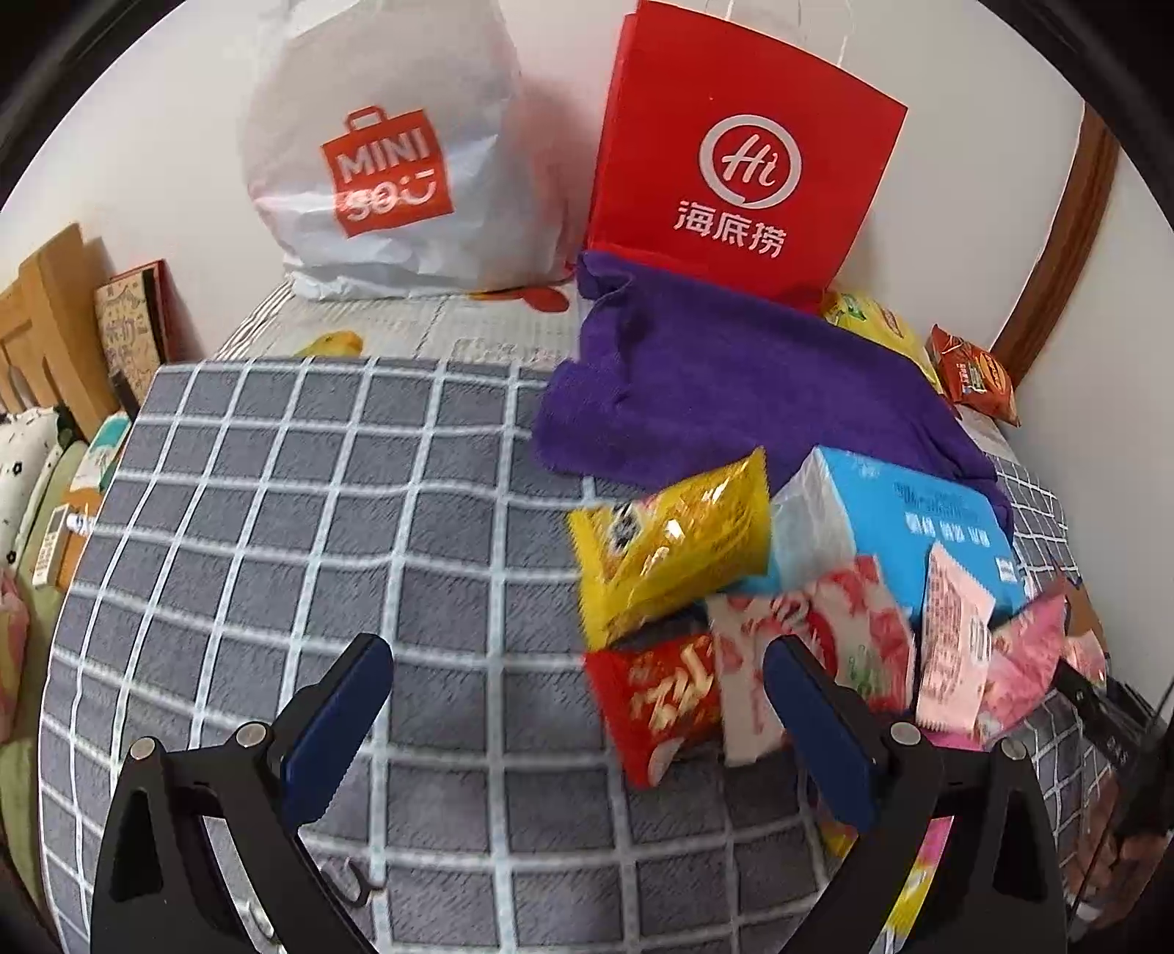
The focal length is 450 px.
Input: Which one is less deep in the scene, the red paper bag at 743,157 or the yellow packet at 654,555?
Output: the yellow packet
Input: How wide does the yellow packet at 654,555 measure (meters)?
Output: 0.044 m
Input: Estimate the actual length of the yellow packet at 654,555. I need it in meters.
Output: 0.082 m
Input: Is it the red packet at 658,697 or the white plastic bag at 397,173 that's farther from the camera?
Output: the white plastic bag
